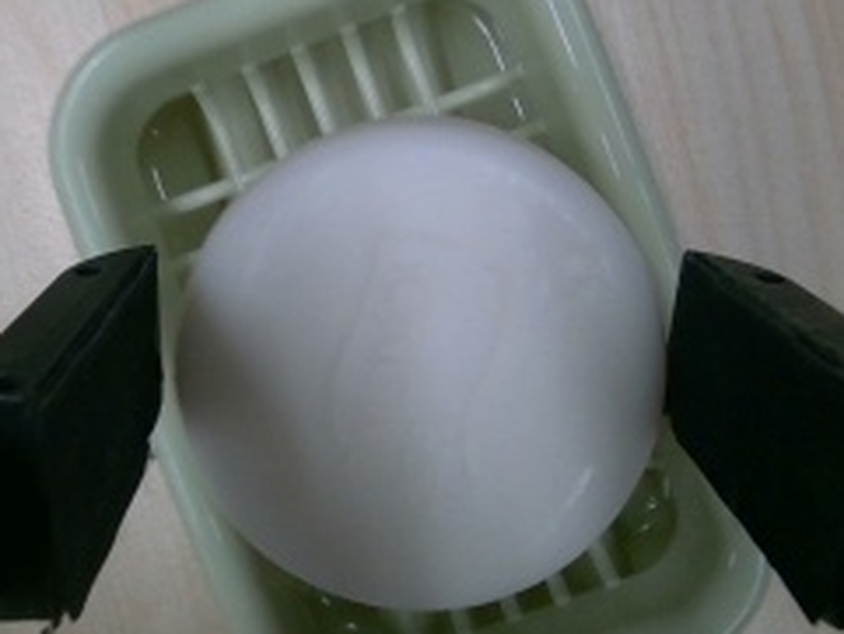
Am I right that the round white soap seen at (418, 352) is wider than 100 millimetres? No
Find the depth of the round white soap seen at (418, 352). 9.1 centimetres
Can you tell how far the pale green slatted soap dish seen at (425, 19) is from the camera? 13.0 centimetres
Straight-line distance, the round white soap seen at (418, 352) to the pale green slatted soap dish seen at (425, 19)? 6.5 centimetres
